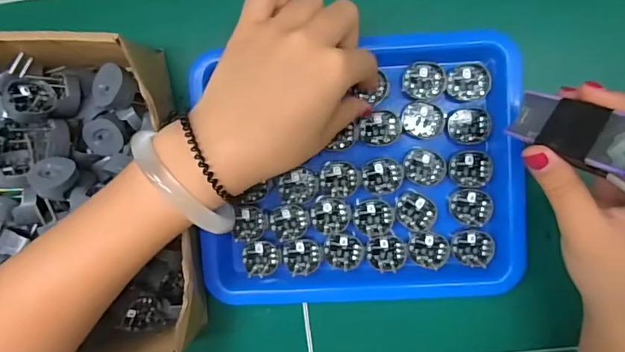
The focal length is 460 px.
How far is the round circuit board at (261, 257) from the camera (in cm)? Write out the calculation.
Opposite edges: (242, 259), (280, 259)
True size: about 2.7 cm
Apparent size = 280 - 242 = 38 px
Depth = focal length * true size / apparent size = 460 * 2.7 / 38 = 32.7 cm
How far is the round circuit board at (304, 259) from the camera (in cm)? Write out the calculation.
Opposite edges: (282, 258), (322, 258)
True size: about 2.8 cm
Apparent size = 322 - 282 = 40 px
Depth = focal length * true size / apparent size = 460 * 2.8 / 40 = 32.2 cm
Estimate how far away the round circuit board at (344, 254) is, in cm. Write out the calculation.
Opposite edges: (323, 251), (365, 251)
True size: about 2.9 cm
Apparent size = 365 - 323 = 42 px
Depth = focal length * true size / apparent size = 460 * 2.9 / 42 = 31.8 cm
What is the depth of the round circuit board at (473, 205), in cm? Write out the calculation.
Opposite edges: (448, 207), (493, 207)
True size: about 3.1 cm
Apparent size = 493 - 448 = 45 px
Depth = focal length * true size / apparent size = 460 * 3.1 / 45 = 31.7 cm
